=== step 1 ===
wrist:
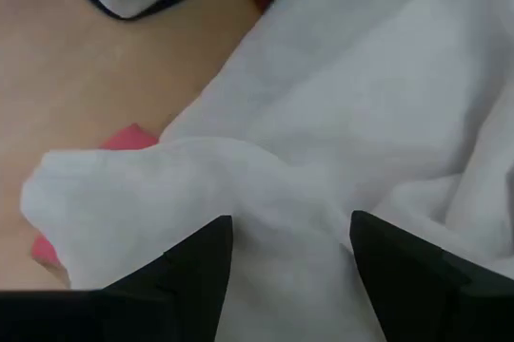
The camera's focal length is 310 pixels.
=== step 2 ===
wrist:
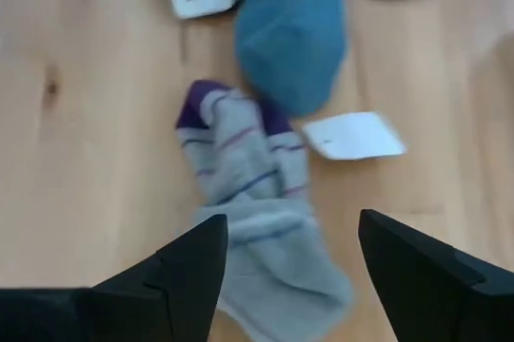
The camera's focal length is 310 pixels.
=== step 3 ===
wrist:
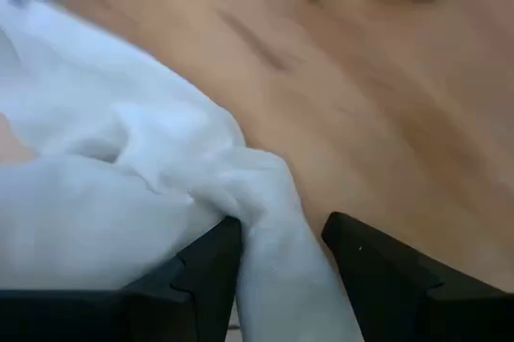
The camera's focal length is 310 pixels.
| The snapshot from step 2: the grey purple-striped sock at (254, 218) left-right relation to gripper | Left. |
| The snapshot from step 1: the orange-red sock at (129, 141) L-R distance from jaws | Left by 9 cm. |
